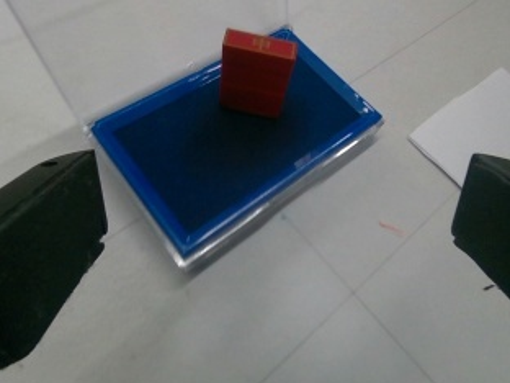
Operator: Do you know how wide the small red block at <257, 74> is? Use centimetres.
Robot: Close to 3.2 cm.
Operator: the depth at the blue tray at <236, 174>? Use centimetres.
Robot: Approximately 17.3 cm.
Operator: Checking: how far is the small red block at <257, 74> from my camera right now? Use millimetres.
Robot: I'd estimate 163 mm.
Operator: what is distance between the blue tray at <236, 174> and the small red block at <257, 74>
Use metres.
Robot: I get 0.048 m.
